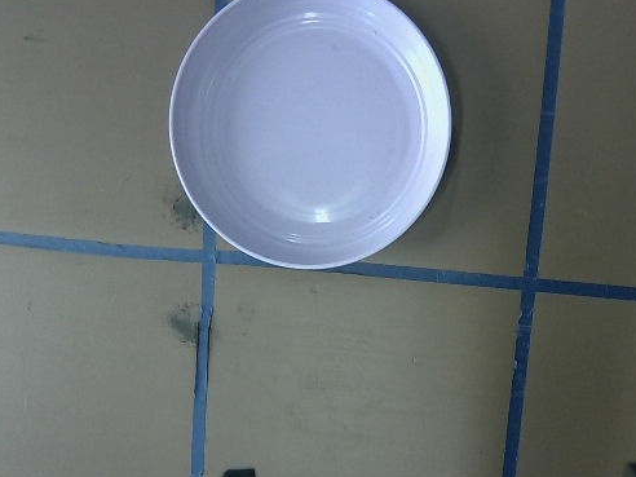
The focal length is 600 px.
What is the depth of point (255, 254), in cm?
42.1
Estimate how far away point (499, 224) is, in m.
0.428
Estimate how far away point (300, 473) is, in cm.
46.0
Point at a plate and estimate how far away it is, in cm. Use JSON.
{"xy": [312, 107], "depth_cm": 43.2}
